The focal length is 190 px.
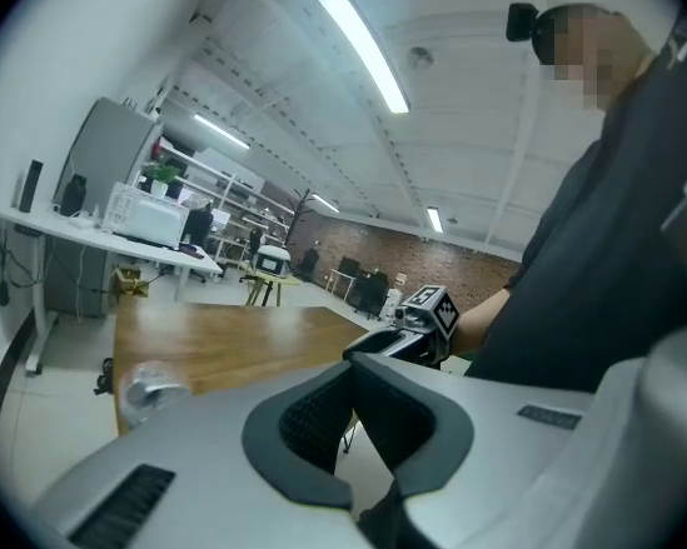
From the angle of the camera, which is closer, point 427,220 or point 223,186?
point 223,186

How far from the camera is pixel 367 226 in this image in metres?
5.58

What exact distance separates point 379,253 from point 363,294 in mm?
1290

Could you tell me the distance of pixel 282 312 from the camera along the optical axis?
2.728ft

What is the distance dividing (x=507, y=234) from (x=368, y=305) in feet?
12.29

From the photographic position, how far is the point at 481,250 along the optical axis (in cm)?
403.6

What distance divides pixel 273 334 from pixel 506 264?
17.207ft

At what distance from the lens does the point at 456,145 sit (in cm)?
184.2

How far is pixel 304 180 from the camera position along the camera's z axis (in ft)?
16.16

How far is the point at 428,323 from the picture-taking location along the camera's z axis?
278mm

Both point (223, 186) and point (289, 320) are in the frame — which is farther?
point (223, 186)

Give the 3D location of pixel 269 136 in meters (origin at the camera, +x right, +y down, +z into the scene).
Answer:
(-1.507, -2.745, 3.127)

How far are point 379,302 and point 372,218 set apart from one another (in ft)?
8.22

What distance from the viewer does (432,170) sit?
8.462 ft

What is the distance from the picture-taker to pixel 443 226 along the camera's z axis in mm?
4368

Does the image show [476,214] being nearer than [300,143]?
No

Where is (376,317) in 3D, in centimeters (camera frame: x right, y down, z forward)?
(81.9, 108.6, 468.6)

